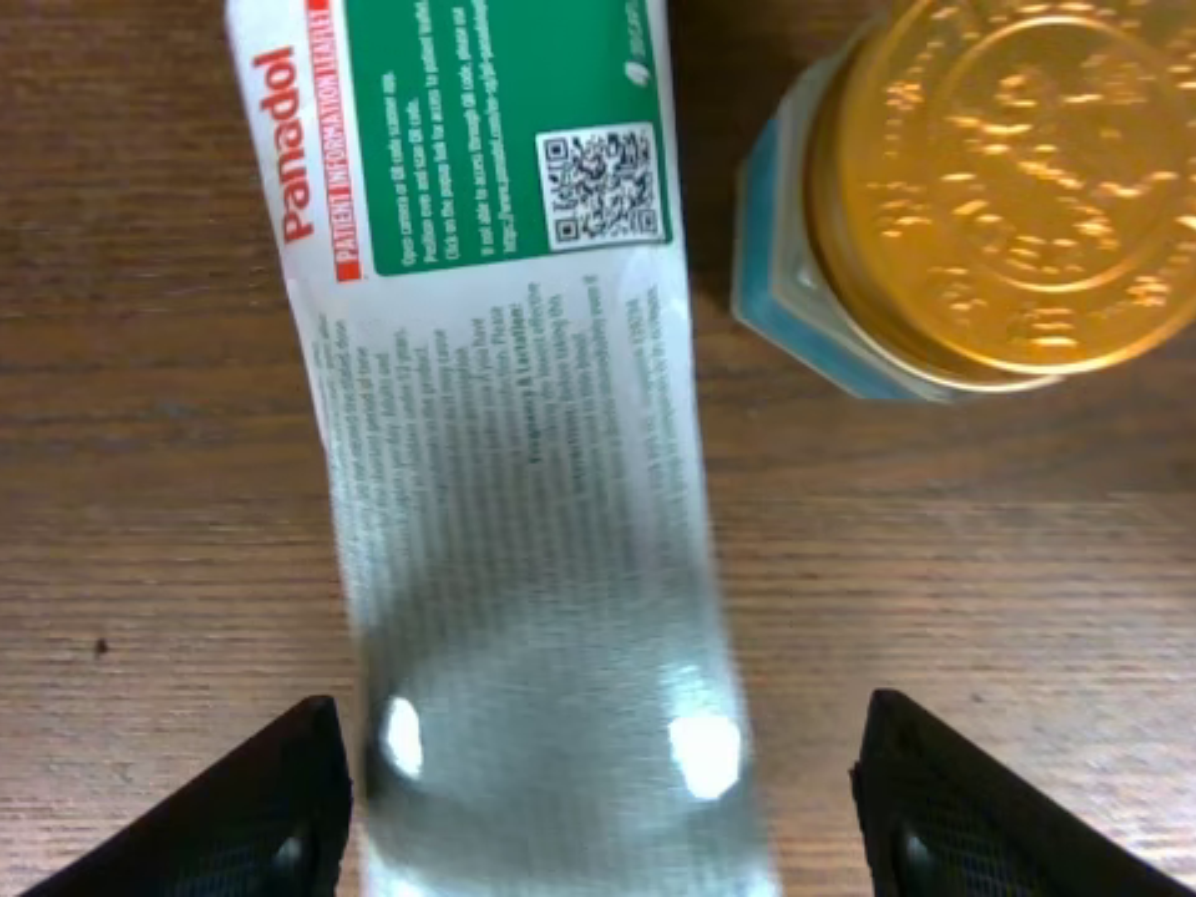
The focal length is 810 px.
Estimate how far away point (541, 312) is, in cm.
8.9
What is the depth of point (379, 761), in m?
0.093
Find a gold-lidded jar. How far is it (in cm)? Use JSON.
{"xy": [1017, 185], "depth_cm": 7.0}
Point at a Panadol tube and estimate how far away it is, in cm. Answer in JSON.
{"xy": [509, 449], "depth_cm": 9.0}
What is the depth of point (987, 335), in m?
0.071
